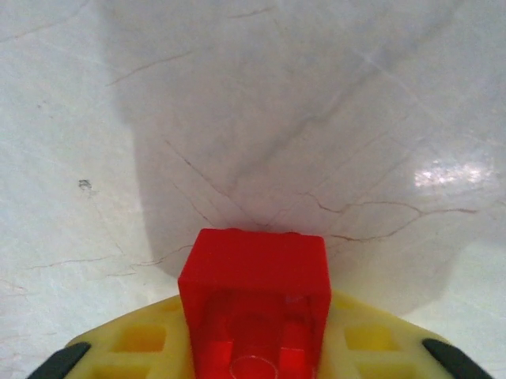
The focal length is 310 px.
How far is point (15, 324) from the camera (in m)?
0.13
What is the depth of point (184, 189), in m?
0.08
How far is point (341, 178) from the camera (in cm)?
7.4
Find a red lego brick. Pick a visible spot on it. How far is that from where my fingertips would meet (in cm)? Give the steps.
Where the fingertips would meet: pixel (254, 307), depth ≈ 9.3 cm
Red lego brick: pixel (255, 287), depth ≈ 6.2 cm
Ahead = object depth - fingertip depth = 6.2 - 9.3 = -3.1 cm
Right of the fingertips ≈ 0.0 cm
Down from the fingertips ≈ -1.6 cm
Distance = sqrt(ahead^2 + right^2 + down^2) = sqrt((-3.1)^2 + 0.0^2 + (-1.6)^2) = 3.5 cm
